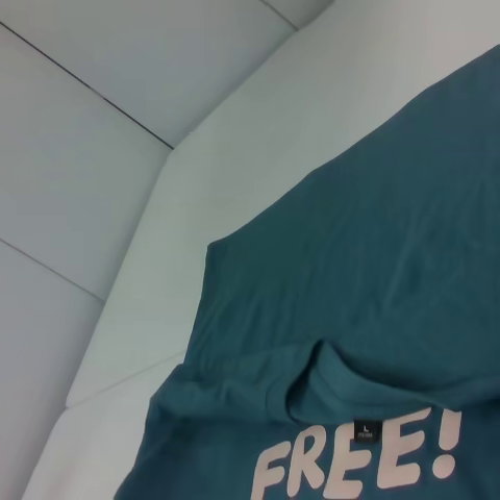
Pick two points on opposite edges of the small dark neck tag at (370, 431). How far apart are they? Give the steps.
Actual size: about 1.7 cm
Edges: (354, 431), (381, 431)
Size in pixels = 381 - 354 = 27 px
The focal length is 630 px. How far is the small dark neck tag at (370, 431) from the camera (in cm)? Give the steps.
Distance = focal length * actual size / size in pixels = 630 * 1.7 / 27 = 39.7 cm
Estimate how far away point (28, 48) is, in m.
1.20
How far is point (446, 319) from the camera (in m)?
0.40
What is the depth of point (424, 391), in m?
0.38
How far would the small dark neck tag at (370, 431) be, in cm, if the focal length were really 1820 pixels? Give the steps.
Distance = focal length * actual size / size in pixels = 1820 * 1.7 / 27 = 114.6 cm
